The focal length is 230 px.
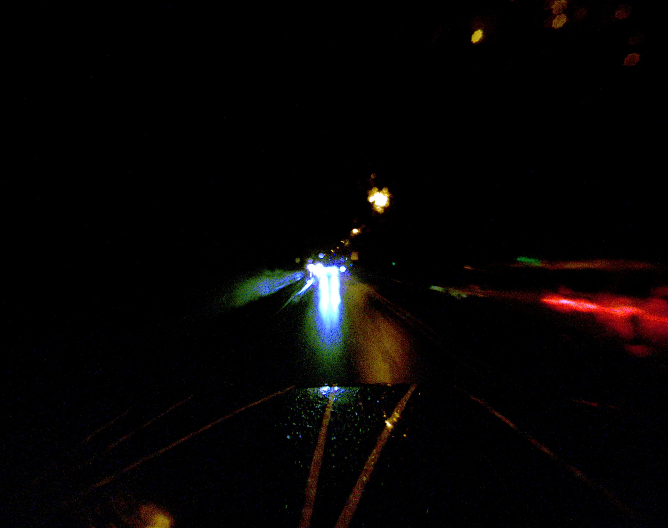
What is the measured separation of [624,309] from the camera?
2397 mm

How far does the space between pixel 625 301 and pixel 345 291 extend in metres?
11.9

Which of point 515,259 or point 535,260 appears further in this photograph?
point 515,259

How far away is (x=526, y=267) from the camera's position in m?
8.71

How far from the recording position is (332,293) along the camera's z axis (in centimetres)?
1315

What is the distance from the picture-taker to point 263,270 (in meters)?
10.7

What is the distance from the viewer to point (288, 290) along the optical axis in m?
13.7

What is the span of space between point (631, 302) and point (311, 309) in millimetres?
7488

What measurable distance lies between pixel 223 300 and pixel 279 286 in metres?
6.94

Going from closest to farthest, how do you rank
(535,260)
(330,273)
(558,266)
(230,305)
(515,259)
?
(230,305) < (558,266) < (535,260) < (515,259) < (330,273)

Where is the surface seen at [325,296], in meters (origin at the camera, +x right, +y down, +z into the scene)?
(-0.50, 1.53, 11.89)

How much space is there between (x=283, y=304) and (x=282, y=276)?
548cm

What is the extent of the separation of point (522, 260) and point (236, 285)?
10.5m

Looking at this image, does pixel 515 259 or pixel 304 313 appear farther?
pixel 515 259

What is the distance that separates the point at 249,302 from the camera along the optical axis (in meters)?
8.37

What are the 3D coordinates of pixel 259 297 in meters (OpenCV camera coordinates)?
(-3.09, 1.24, 9.56)

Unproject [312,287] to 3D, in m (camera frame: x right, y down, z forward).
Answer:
(-1.63, 1.51, 17.03)

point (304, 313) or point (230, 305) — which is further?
point (304, 313)

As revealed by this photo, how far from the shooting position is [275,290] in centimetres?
1213

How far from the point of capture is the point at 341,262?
192 feet

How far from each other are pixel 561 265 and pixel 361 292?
27.7 feet

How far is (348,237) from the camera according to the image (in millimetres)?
28100

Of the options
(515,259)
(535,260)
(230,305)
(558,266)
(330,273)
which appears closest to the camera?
(230,305)
